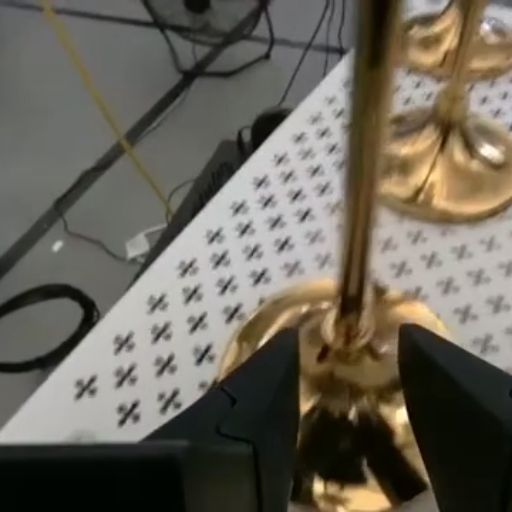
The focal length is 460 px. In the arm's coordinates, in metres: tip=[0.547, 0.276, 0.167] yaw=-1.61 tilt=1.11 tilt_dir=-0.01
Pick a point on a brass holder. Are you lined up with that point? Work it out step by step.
Brass holder: pixel (360, 468)
Going straight down, the gripper lands at: (344, 340)
Gap right in the image ≈ 0.002 m
Gap up in the image ≈ -0.024 m
Image right, in the arm's axes = (cos(yaw), sin(yaw)) = (cos(-1.61), sin(-1.61)) = (-0.039, -0.999)
Image up, in the arm's axes = (-sin(yaw), cos(yaw)) = (0.999, -0.039)
Move = gap right × image right + gap up × image up = 0.002 × (-0.039, -0.999) + (-0.024) × (0.999, -0.039) = (-0.024, -0.001) m
Goal = tip + move = (0.547, 0.276) + (-0.024, -0.001) = (0.523, 0.275) m
Length of the move = √((-0.024)² + (-0.001)²) = 0.024 m
Lined up (within 0.02 m)? 0.024 ≥ 0.02, so no
